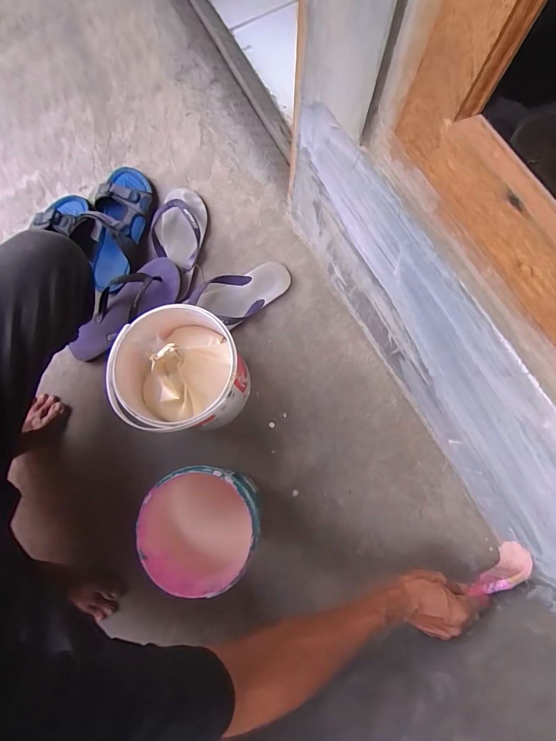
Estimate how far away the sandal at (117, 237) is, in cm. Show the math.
Opposite edges: (134, 168), (96, 290)
Real size ~ 26.9 cm
Apparent size = sqrt((134 - 96)**2 + (290 - 168)**2) = 128 px
Focal length ~ 340 px
Depth = focal length * real size / apparent size = 340 * 26.9 / 128 = 71.5 cm
